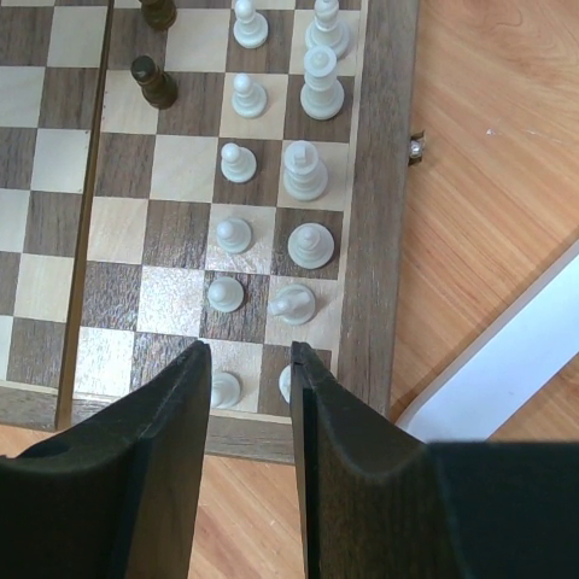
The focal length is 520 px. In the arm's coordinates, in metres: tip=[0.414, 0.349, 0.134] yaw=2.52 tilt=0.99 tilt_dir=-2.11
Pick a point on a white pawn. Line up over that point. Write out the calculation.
White pawn: pixel (251, 23)
Where the gripper would land: (280, 351)
Error right in the picture ~ -0.010 m
Error up in the picture ~ 0.145 m
Picture right, in the arm's axes = (cos(yaw), sin(yaw)) = (cos(2.52), sin(2.52)) = (-0.813, 0.582)
Picture up, in the arm's axes = (-sin(yaw), cos(yaw)) = (-0.582, -0.813)
Move = error right * picture right + error up * picture up = -0.010 * (-0.813, 0.582) + 0.145 * (-0.582, -0.813) = (-0.076, -0.124) m
New position = tip + move = (0.414, 0.349) + (-0.076, -0.124) = (0.338, 0.225) m
Length of the move = sqrt((-0.076)**2 + (-0.124)**2) = 0.145 m
Lined up already (within 0.02 m)? 0.145 >= 0.02, so no
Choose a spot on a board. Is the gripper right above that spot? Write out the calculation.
Board: pixel (28, 214)
Where the gripper would land: (280, 351)
Error right in the picture ~ -0.122 m
Error up in the picture ~ 0.065 m
Picture right, in the arm's axes = (cos(yaw), sin(yaw)) = (cos(2.52), sin(2.52)) = (-0.813, 0.582)
Picture up, in the arm's axes = (-sin(yaw), cos(yaw)) = (-0.582, -0.813)
Move = error right * picture right + error up * picture up = -0.122 * (-0.813, 0.582) + 0.065 * (-0.582, -0.813) = (0.061, -0.124) m
New position = tip + move = (0.414, 0.349) + (0.061, -0.124) = (0.475, 0.225) m
Length of the move = sqrt(0.061**2 + (-0.124)**2) = 0.138 m
Lined up (within 0.02 m)? 0.138 >= 0.02, so no
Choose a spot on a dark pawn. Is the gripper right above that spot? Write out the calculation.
Dark pawn: pixel (159, 89)
Where the gripper would land: (280, 351)
Error right in the picture ~ -0.052 m
Error up in the picture ~ 0.115 m
Picture right, in the arm's axes = (cos(yaw), sin(yaw)) = (cos(2.52), sin(2.52)) = (-0.813, 0.582)
Picture up, in the arm's axes = (-sin(yaw), cos(yaw)) = (-0.582, -0.813)
Move = error right * picture right + error up * picture up = -0.052 * (-0.813, 0.582) + 0.115 * (-0.582, -0.813) = (-0.025, -0.124) m
New position = tip + move = (0.414, 0.349) + (-0.025, -0.124) = (0.389, 0.225) m
Length of the move = sqrt((-0.025)**2 + (-0.124)**2) = 0.126 m
Lined up (within 0.02 m)? 0.126 >= 0.02, so no
